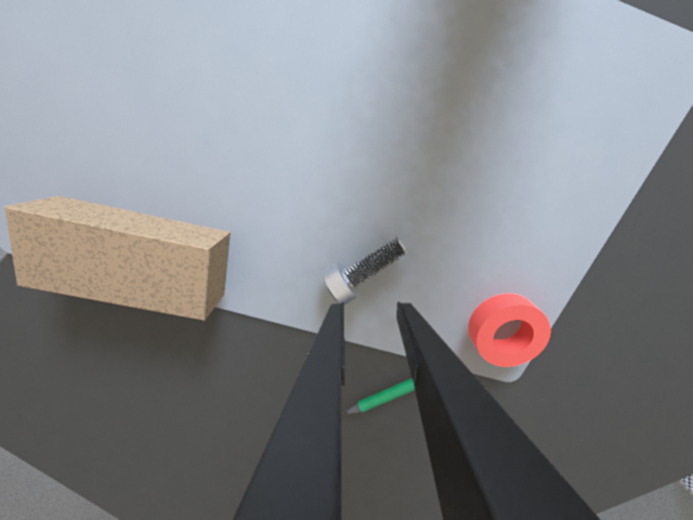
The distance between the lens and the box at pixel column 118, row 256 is 19.9 centimeters.
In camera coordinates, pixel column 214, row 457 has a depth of 32.3 centimeters.
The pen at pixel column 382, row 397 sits 28.4 centimeters from the camera.
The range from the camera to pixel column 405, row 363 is 28.1 centimeters.
